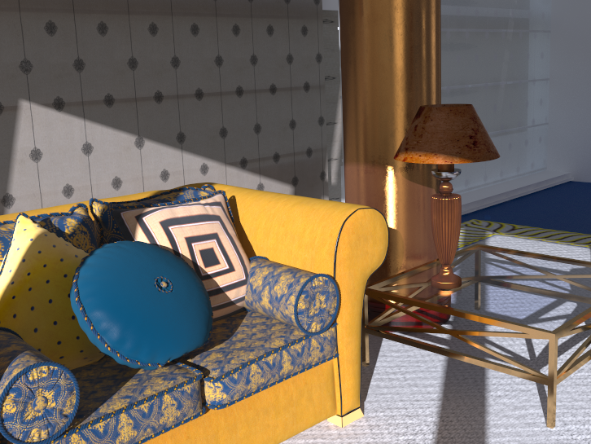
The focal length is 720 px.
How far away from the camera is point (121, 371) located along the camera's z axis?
89.5 inches

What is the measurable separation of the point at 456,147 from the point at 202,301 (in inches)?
47.8

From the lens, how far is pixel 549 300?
1074cm

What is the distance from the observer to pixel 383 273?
3.59 meters

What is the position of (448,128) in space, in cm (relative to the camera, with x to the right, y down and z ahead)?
(61, -38, 288)

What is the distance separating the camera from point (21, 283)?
2.16 metres

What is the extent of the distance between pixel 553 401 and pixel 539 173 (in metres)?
5.61

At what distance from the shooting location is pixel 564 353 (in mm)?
3284

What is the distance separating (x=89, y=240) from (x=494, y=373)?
1.78 meters

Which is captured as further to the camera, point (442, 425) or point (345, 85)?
point (345, 85)

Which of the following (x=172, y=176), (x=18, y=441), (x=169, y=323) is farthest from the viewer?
(x=172, y=176)

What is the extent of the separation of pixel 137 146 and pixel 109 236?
1878mm

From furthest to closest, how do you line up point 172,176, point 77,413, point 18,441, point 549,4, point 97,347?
1. point 549,4
2. point 172,176
3. point 97,347
4. point 77,413
5. point 18,441

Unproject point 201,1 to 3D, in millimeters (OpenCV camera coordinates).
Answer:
(-605, -1420, 4641)

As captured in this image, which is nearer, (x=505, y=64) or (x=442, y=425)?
(x=442, y=425)

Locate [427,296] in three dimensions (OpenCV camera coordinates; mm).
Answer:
(2052, 1160, 11160)

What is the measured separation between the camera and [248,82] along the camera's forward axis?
500cm

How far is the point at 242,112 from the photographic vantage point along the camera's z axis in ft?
16.4

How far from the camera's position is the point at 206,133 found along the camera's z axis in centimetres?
480

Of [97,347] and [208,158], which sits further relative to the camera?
[208,158]

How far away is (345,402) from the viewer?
2700mm

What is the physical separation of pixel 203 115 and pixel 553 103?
464cm

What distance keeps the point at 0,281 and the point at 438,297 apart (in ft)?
30.9
